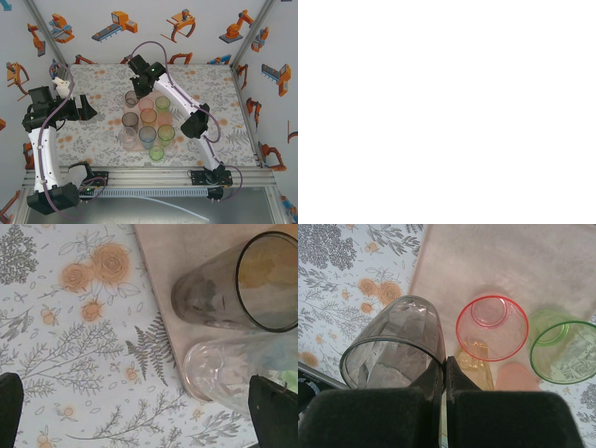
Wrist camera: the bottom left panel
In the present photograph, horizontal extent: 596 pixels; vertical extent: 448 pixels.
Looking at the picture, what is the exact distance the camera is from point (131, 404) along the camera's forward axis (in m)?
0.407

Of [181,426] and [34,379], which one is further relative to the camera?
[181,426]

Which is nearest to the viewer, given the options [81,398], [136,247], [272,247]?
[272,247]

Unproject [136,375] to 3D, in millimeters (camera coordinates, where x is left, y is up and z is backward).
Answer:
(14, -43, -409)

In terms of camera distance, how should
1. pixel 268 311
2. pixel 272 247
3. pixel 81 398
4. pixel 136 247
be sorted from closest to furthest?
pixel 272 247, pixel 268 311, pixel 81 398, pixel 136 247

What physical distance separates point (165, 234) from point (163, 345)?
126 millimetres

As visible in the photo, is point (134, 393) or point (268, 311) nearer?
point (268, 311)

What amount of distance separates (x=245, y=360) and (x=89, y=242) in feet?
0.667

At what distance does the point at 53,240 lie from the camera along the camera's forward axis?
374 mm

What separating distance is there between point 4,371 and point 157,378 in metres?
0.165

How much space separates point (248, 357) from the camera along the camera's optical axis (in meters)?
0.307

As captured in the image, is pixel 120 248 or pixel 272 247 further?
pixel 120 248

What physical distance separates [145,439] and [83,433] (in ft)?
0.236

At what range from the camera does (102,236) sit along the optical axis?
395mm

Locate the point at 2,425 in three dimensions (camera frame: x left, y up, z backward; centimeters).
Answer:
(5.1, -3.1, -12.4)

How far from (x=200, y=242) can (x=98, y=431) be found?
0.246 m

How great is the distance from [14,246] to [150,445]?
0.258 metres

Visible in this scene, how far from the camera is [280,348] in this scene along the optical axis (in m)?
0.307

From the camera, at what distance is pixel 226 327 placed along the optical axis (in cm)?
34.9

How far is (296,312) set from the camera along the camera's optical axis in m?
0.323

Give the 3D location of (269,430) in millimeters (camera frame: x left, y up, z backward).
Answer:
(-41, -32, -128)

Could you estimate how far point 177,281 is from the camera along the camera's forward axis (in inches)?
16.53

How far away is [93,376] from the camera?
39.0 cm
